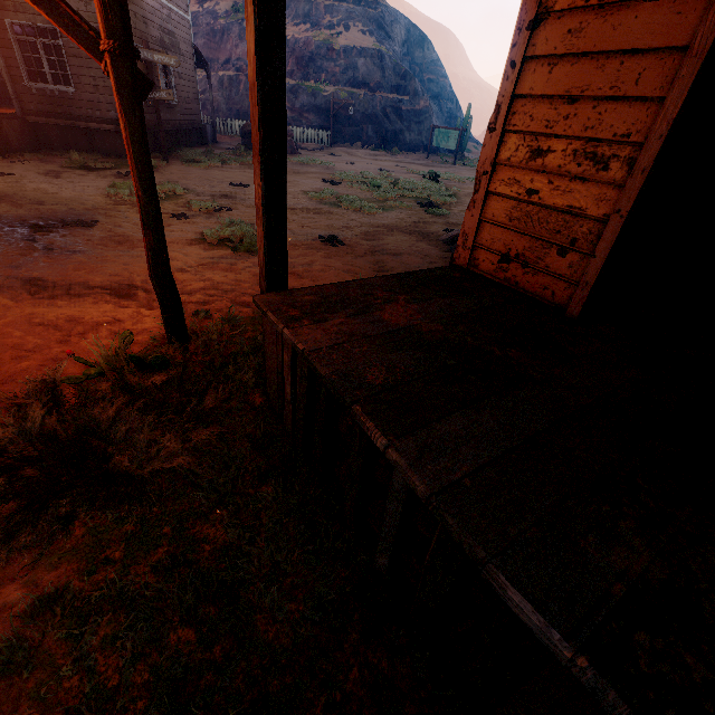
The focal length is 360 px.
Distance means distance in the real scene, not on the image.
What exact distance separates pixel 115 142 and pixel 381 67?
26.4 m

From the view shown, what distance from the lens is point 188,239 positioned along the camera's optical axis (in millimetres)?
6285

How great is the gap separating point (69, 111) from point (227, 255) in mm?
10956

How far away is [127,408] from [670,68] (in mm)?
3627

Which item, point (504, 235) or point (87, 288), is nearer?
point (504, 235)

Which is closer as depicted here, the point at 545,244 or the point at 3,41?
the point at 545,244

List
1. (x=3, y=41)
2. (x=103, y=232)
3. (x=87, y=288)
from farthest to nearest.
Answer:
(x=3, y=41) > (x=103, y=232) > (x=87, y=288)

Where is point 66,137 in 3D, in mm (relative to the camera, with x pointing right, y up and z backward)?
(-9724, 7335, -11945)

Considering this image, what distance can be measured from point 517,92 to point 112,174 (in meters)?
11.5

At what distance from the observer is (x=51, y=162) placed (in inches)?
424

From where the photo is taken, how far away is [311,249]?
21.5 feet

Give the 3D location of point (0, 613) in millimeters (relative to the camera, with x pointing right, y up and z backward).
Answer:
(-1635, -1175, -1638)

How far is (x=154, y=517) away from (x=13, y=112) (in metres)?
18.2

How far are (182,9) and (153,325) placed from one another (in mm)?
19478

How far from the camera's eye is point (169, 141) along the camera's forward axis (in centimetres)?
1508

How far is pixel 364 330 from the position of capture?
6.86 feet

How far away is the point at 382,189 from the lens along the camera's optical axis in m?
12.7

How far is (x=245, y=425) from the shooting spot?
8.96 feet

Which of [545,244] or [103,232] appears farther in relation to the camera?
[103,232]

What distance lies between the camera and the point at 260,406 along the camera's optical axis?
293 centimetres

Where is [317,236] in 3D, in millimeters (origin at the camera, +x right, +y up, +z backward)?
(-804, 2457, -7246)

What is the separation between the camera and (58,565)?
1819mm

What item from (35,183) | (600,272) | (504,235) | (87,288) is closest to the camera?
(600,272)
